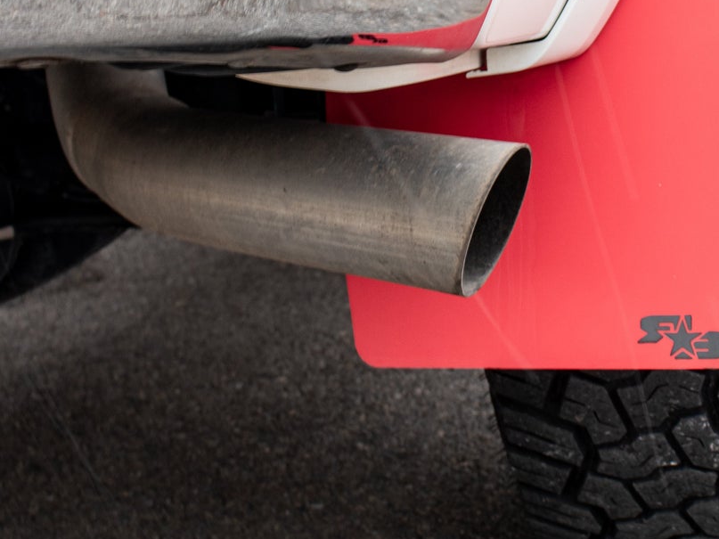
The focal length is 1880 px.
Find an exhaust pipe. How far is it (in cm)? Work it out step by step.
Position in the image: (294, 183)
Endpoints: (58, 130), (510, 232)
Span in the image = √((510 − 58)² + (232 − 130)²) = 463 px
True span ≈ 40.6 cm
Depth = focal length × true span / span in the image = 1880 × 40.6 / 463 = 164.9 cm
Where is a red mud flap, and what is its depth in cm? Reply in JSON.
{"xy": [611, 143], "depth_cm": 177.8}
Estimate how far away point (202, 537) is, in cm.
223.8
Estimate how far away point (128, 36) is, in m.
1.358
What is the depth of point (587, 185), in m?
1.787
